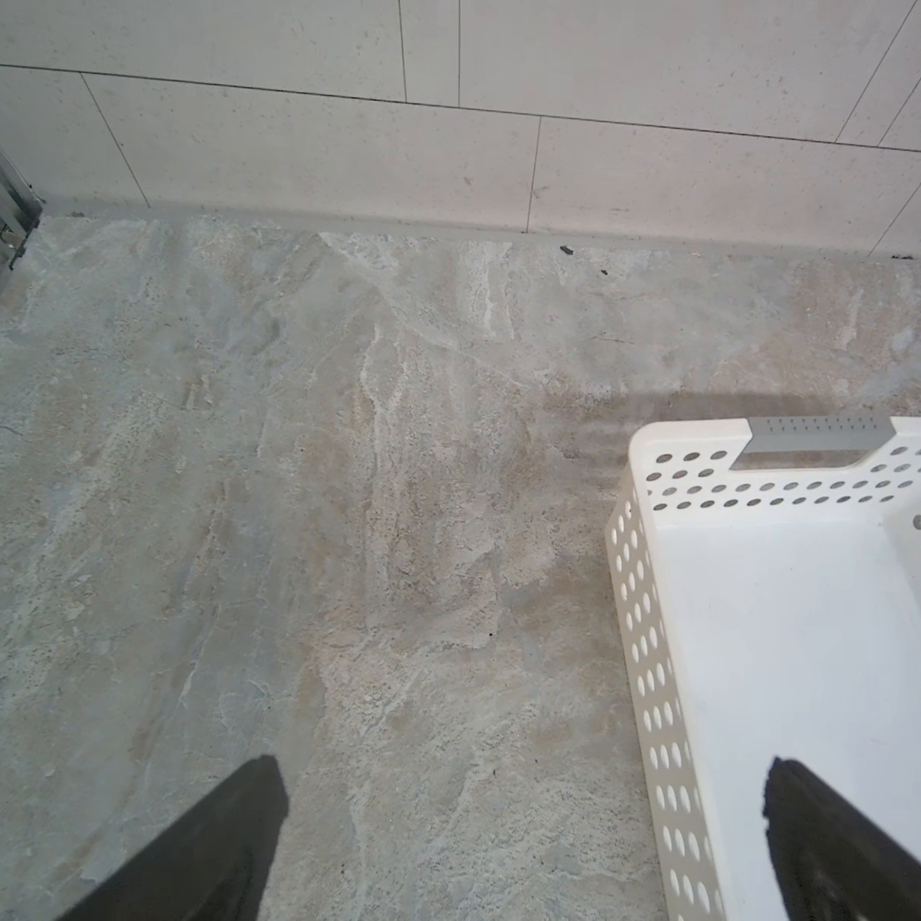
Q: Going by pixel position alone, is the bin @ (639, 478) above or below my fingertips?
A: above
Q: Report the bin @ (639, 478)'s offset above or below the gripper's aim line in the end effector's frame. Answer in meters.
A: down: 0.022
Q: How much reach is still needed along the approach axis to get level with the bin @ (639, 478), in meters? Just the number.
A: 0.142
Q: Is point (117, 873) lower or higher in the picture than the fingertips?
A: lower
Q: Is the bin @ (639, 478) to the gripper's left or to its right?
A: right
